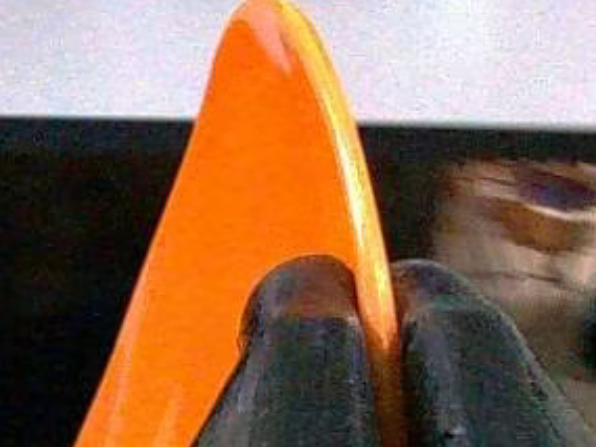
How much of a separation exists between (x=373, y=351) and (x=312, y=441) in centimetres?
1.9

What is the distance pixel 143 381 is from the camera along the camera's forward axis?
0.209 meters

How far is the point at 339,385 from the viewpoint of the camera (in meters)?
0.068

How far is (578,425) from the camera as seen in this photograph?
68 millimetres

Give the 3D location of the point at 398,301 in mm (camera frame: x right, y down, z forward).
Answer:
(10, 8, 86)

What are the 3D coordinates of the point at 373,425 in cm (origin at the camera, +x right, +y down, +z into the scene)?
(0.6, 1.6, 6.6)

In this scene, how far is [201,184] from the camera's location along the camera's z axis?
18.4 cm

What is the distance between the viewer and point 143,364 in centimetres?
21.0

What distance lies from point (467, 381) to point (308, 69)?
0.190 ft

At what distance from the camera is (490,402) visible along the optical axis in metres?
0.067

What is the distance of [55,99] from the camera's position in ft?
1.205

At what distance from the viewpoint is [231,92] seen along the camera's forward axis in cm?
16.3

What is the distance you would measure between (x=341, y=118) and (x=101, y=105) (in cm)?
27.5
